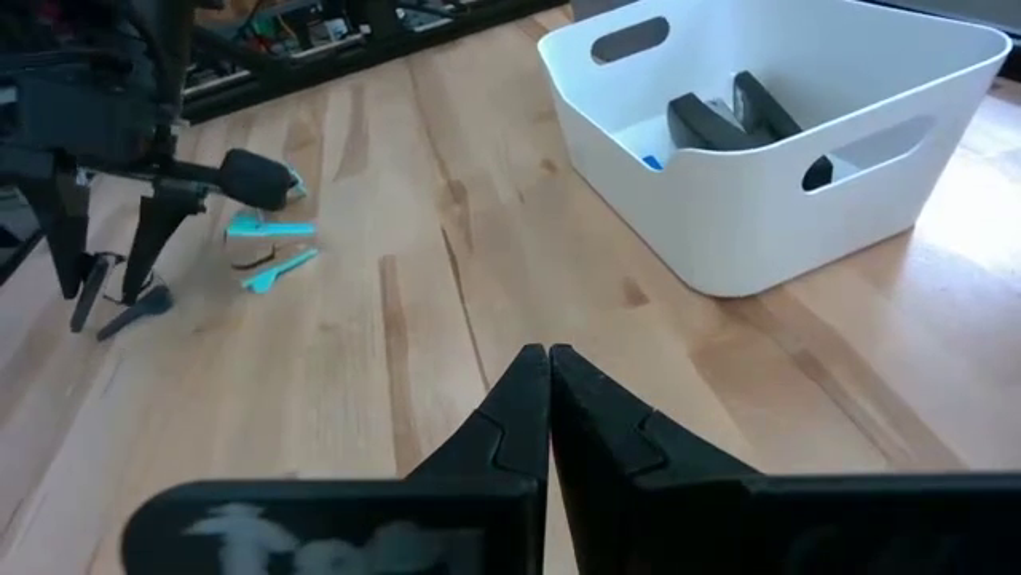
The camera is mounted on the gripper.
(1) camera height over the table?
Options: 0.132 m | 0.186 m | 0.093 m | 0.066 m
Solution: 0.186 m
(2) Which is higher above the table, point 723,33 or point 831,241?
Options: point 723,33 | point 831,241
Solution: point 723,33
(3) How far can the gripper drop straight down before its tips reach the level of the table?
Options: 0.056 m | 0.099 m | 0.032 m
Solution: 0.099 m
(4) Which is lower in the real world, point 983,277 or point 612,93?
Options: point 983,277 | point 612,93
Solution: point 983,277
